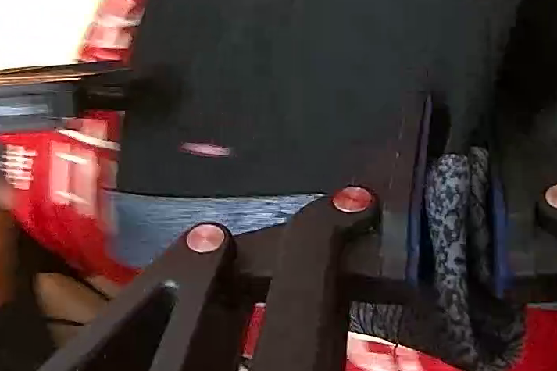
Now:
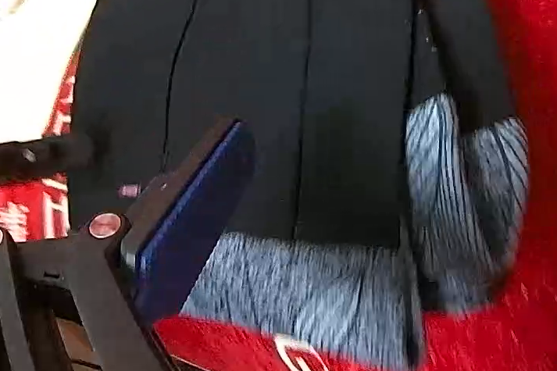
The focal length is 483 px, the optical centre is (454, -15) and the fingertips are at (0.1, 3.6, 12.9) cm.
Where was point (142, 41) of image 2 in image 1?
out of view
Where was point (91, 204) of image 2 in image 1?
[150, 162]
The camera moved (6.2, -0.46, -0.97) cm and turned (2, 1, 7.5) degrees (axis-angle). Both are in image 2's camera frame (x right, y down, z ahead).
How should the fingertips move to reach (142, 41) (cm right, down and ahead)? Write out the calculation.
Same point in image 1: out of view, so can't triangulate
Estimated depth: about 22.5 cm
Right of the camera: about -17.2 cm
Down from the camera: about 3.1 cm
Offset = (right, down, depth) - fingertips = (-17.2, 3.1, 22.5) - (0.1, 3.6, 12.9) = (-17.3, -0.5, 9.6) cm
Is that point where the fingertips would close? no
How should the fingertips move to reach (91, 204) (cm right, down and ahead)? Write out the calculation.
Same point in image 1: (150, 162)
Lens distortion: too large to triangulate
Estimated depth: about 18.3 cm
Right of the camera: about -19.3 cm
Down from the camera: about 11.7 cm
Offset = (right, down, depth) - fingertips = (-19.3, 11.7, 18.3) - (0.1, 3.6, 12.9) = (-19.4, 8.1, 5.4) cm
Is that point where the fingertips would close? no
